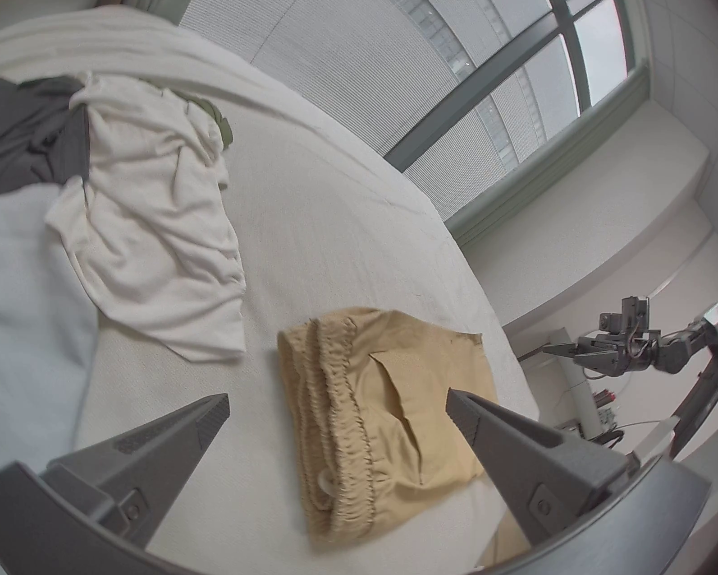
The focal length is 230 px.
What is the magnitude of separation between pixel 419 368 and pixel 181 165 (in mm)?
305

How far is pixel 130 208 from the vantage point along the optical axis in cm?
10.4

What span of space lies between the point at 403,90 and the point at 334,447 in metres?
1.484

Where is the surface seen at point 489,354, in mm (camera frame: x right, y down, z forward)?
(365, 187, 600)

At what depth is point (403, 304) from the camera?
14.59 inches

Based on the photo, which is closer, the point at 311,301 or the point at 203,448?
the point at 203,448

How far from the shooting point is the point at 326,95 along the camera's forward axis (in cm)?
93.0

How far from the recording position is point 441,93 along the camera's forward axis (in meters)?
1.074

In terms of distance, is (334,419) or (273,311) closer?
(334,419)

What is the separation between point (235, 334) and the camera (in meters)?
0.148

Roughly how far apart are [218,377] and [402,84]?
146.5cm

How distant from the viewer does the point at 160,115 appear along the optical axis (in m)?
0.124

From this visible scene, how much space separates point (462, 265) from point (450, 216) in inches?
37.10

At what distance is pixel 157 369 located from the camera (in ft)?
0.341

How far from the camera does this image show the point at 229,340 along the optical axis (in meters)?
0.142

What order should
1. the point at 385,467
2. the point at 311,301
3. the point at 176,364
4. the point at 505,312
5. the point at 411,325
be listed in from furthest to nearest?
the point at 505,312 > the point at 411,325 > the point at 311,301 > the point at 385,467 > the point at 176,364

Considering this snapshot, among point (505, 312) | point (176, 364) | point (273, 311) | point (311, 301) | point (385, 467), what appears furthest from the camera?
point (505, 312)

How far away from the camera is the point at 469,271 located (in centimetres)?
108.8

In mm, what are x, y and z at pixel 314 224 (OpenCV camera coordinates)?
(-59, -86, 307)

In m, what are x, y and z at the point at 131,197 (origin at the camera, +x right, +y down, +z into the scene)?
(-0.148, -0.059, 0.104)

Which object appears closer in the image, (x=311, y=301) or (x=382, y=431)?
(x=382, y=431)

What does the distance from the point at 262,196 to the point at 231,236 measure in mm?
102

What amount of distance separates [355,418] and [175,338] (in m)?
0.125
